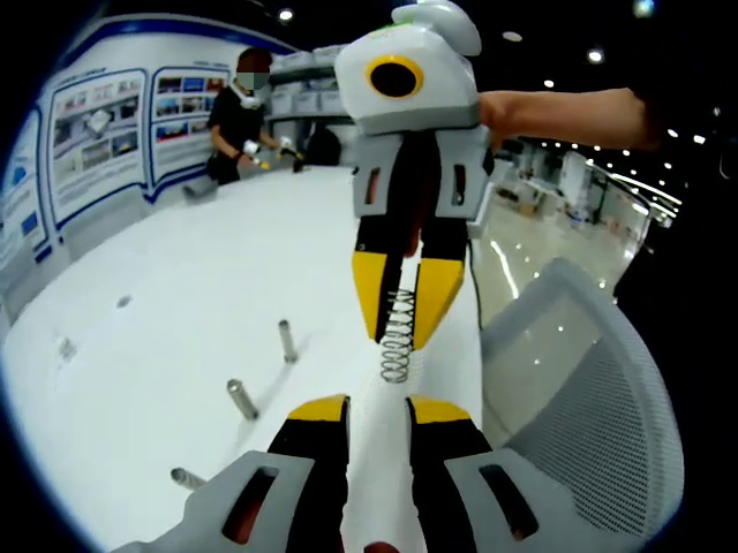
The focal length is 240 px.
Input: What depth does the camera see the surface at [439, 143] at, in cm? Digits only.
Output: 12.3
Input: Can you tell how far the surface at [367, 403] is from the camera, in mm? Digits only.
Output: 228
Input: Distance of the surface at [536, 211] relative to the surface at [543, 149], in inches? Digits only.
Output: 72.0
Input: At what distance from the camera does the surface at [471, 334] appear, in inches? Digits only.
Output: 12.8
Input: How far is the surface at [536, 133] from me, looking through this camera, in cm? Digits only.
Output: 15.7
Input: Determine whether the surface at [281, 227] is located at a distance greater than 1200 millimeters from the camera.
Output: no
